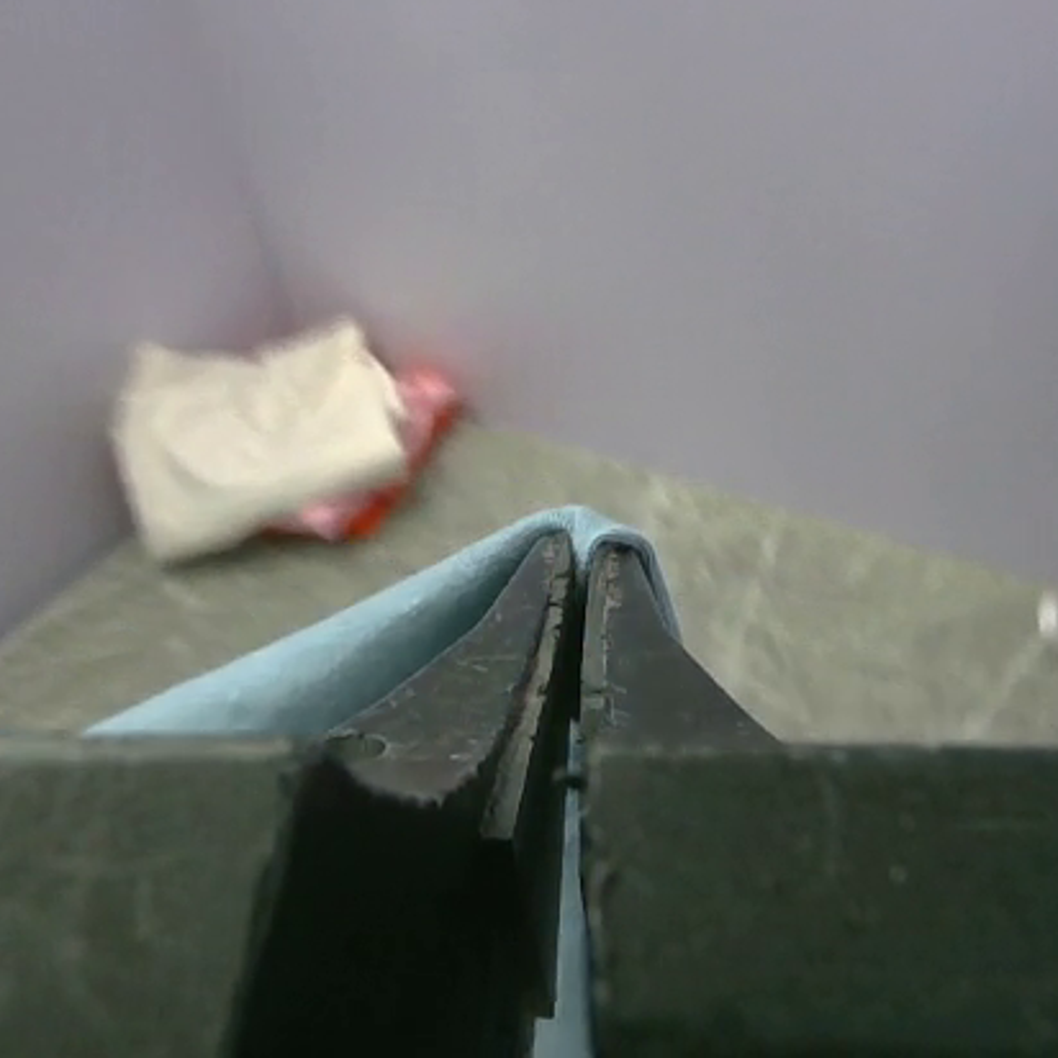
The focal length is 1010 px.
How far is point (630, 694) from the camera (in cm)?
8.7
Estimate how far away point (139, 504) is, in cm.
88.2
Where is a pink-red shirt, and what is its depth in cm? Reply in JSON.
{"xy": [419, 407], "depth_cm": 97.5}
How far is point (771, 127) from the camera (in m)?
0.686
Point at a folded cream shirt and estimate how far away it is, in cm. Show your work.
Position in the image: (252, 442)
Opposite edges: (116, 464), (396, 394)
Size in pixels = √((396 - 116)² + (464 - 394)²) = 289 px
Real size ≈ 25.0 cm
Distance from the camera = focal length · real size / size in pixels = 1010 · 25.0 / 289 = 87.4 cm
